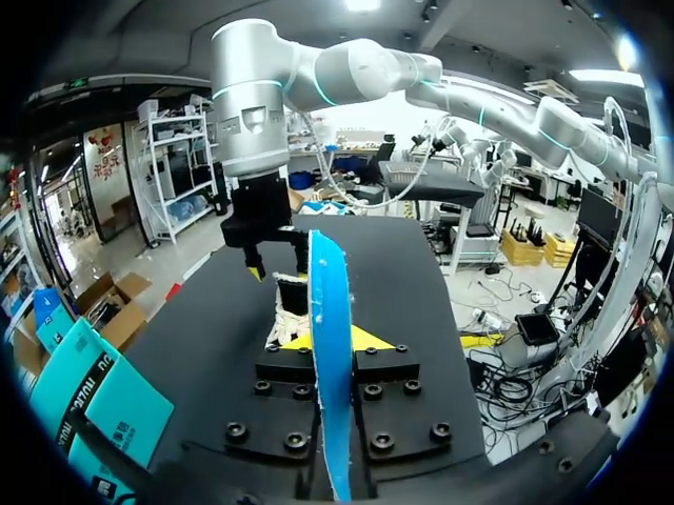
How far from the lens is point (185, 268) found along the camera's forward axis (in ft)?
6.449

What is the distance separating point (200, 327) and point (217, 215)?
11.593 feet

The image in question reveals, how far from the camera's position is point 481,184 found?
1.650 metres

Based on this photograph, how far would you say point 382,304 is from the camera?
0.446m

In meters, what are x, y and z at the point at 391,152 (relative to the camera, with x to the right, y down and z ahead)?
(0.907, -1.665, 3.577)

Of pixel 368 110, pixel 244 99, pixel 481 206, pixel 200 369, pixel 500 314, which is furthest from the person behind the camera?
pixel 368 110

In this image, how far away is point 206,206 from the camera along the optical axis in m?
3.202

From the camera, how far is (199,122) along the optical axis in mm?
2749

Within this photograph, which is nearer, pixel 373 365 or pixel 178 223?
pixel 373 365

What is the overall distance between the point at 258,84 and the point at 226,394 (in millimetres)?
442

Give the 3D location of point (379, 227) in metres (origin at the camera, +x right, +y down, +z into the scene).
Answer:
(0.141, -0.068, 0.772)

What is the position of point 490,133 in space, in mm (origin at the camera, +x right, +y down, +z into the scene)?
(987, -747, 1068)

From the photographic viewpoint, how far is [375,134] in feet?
13.848

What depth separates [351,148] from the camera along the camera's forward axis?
419.3 centimetres

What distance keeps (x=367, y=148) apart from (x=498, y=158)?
306.0 cm

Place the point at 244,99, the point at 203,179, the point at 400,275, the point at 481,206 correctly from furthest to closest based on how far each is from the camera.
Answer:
the point at 203,179 > the point at 481,206 > the point at 400,275 > the point at 244,99

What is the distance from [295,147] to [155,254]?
11.504 feet

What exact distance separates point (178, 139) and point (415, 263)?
3.403 meters

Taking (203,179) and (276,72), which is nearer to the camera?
(276,72)

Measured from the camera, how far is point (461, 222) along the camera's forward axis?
1.499m

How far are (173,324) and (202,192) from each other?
11.470ft

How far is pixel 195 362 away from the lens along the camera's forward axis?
307 mm

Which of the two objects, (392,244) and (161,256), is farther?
(161,256)
